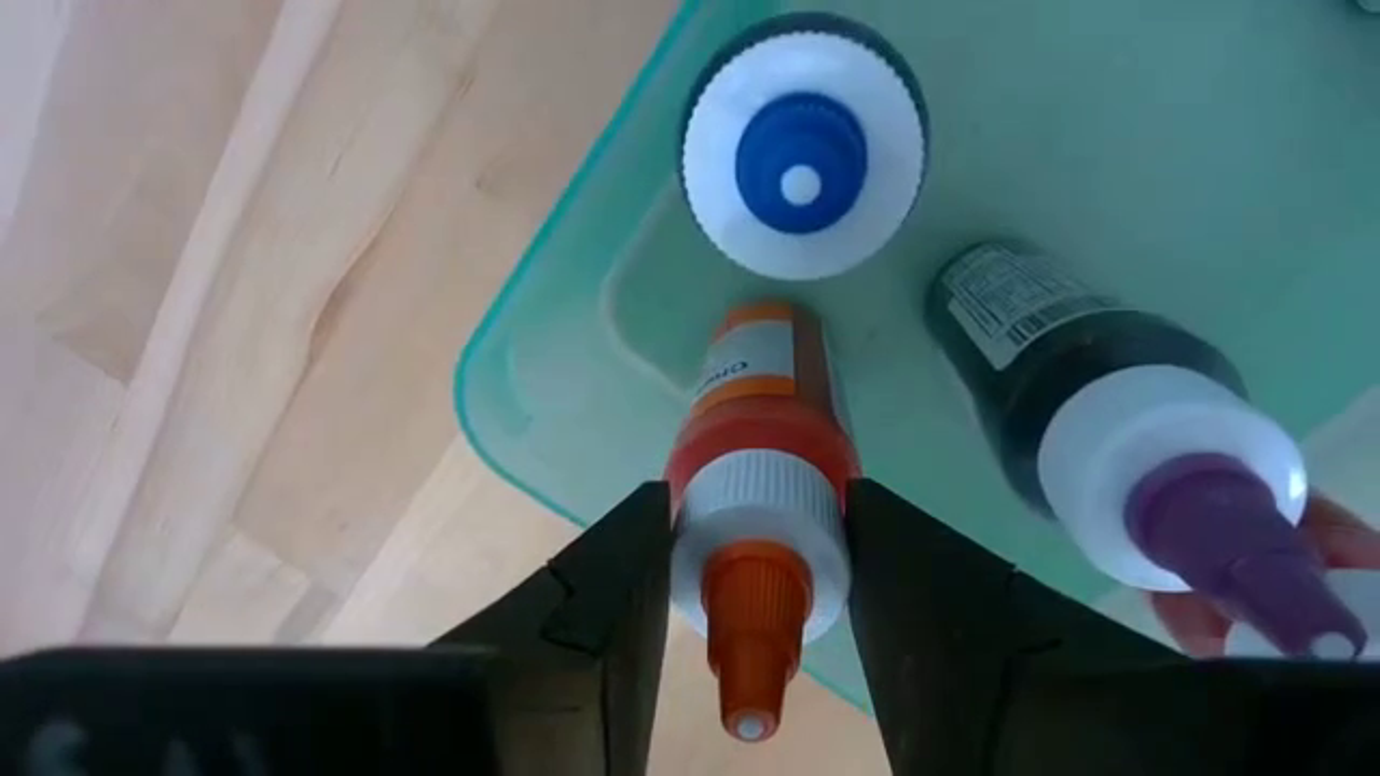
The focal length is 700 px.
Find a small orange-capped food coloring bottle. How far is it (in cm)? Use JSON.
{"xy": [753, 518], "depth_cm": 9.3}
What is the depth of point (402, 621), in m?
0.243
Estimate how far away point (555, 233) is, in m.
0.186
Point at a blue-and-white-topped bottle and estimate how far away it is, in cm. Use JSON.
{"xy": [803, 149], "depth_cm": 7.3}
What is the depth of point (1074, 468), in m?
0.090
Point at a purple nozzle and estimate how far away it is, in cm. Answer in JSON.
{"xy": [1176, 486], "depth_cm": 8.2}
